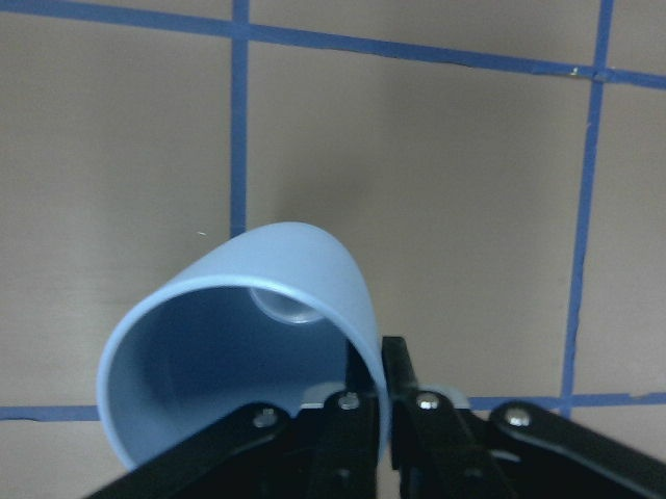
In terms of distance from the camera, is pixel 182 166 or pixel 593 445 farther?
pixel 182 166

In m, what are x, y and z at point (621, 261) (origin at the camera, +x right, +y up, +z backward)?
(0.205, -0.010, -0.355)

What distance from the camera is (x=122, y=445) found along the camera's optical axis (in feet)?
0.456

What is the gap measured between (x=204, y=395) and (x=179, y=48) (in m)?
0.211

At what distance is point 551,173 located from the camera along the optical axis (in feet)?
1.110

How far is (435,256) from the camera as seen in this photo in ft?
1.087

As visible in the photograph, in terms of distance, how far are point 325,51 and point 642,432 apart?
0.367 metres

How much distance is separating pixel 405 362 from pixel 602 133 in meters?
0.286

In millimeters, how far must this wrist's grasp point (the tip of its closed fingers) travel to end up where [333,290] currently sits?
31

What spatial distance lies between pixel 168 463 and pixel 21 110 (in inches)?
10.60

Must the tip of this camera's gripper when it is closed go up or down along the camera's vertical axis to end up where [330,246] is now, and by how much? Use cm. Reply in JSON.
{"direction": "up", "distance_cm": 3.9}

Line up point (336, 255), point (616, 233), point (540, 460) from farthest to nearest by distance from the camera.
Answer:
point (616, 233) → point (336, 255) → point (540, 460)

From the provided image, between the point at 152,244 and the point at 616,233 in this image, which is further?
the point at 616,233

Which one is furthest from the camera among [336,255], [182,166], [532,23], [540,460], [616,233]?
[616,233]

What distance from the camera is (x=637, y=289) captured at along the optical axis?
360 mm

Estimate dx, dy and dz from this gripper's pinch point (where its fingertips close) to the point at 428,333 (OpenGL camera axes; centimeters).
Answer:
(4.8, -2.0, -17.7)

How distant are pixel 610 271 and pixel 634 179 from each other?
0.069m

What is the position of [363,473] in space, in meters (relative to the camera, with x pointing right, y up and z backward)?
(0.004, -0.038, -0.082)

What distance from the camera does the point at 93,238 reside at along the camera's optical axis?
0.295 m

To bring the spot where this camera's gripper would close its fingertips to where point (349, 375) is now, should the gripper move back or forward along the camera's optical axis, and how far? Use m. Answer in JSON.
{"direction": "back", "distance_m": 0.029}

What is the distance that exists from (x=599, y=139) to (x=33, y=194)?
370mm

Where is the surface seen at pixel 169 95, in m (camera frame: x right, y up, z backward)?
(-0.103, 0.092, -0.292)

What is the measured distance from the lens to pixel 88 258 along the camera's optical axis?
296 millimetres

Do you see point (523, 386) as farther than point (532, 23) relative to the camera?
Yes

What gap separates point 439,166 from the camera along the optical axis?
32.5 centimetres

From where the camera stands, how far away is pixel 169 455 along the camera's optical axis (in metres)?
0.095

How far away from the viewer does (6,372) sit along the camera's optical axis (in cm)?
29.6
